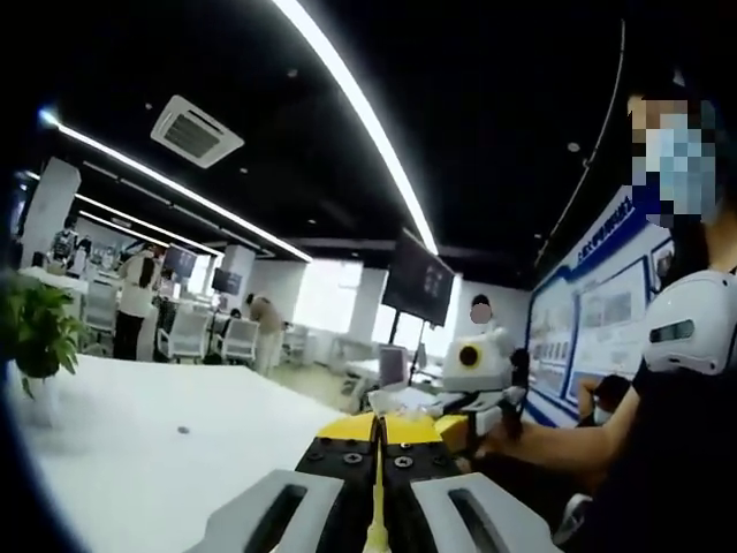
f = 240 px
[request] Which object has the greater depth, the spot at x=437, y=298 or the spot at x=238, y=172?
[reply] the spot at x=238, y=172
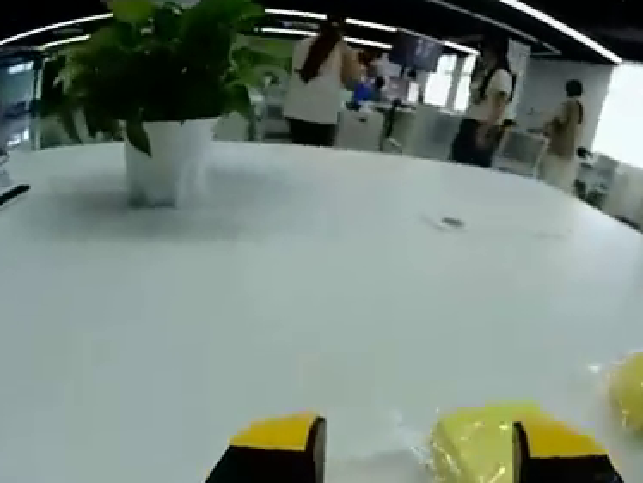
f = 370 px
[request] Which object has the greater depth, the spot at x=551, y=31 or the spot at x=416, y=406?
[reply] the spot at x=551, y=31
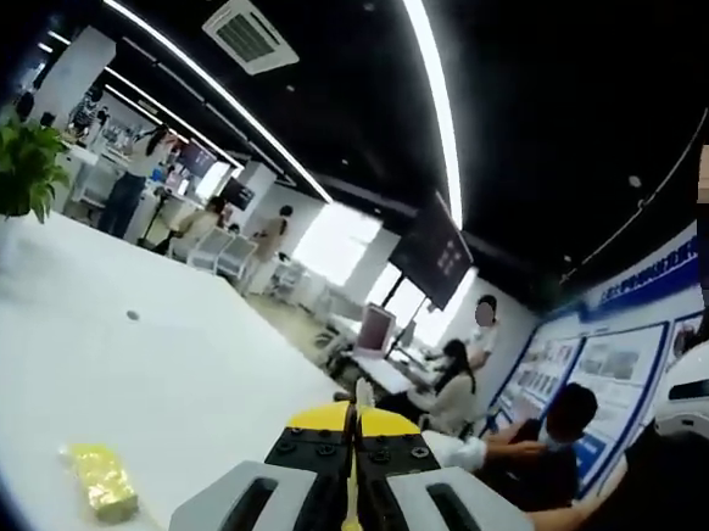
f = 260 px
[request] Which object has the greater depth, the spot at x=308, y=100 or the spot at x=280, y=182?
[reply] the spot at x=280, y=182
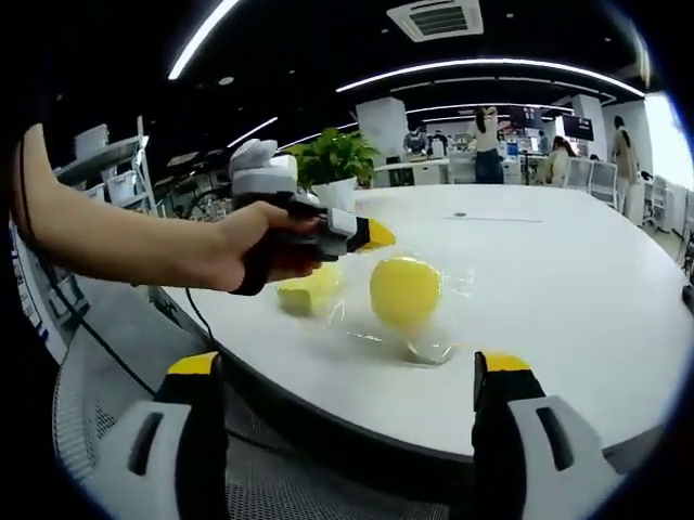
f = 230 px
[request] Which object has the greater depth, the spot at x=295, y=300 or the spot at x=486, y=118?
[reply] the spot at x=486, y=118
